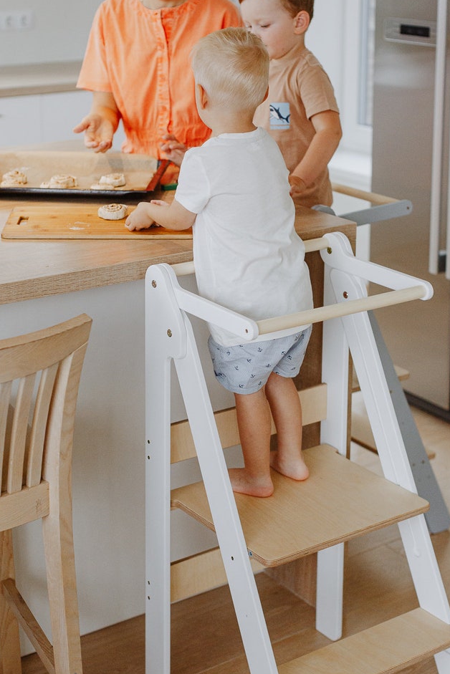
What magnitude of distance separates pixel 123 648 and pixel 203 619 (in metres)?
0.21

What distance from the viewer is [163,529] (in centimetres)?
180

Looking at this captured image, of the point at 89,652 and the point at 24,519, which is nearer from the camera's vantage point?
the point at 24,519

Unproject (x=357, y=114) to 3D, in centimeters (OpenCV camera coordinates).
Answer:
(56, -93, 402)

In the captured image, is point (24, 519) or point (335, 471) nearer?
point (24, 519)

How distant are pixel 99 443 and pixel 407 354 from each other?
150 cm

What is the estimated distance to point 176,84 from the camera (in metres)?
2.34

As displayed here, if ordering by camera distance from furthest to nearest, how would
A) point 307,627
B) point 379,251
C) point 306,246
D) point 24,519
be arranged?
point 379,251, point 307,627, point 306,246, point 24,519

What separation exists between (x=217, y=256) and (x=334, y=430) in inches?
21.6

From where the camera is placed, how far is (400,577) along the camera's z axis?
2333 mm

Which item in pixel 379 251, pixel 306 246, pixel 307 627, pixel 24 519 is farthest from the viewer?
pixel 379 251

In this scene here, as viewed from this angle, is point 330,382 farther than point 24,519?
Yes

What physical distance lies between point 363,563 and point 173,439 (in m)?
0.84

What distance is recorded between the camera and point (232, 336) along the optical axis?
5.57 feet

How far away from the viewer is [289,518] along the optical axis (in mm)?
1734

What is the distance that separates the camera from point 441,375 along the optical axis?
10.1ft

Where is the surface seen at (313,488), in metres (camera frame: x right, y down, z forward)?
(0.17, 0.29, 1.85)

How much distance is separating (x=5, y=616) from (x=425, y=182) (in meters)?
1.83

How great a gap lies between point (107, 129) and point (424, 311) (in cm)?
124

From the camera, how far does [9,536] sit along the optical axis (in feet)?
6.10

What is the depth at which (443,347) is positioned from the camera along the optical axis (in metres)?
3.04

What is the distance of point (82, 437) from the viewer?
1.95 meters

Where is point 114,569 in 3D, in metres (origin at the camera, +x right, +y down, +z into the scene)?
(-0.24, 0.51, 2.09)
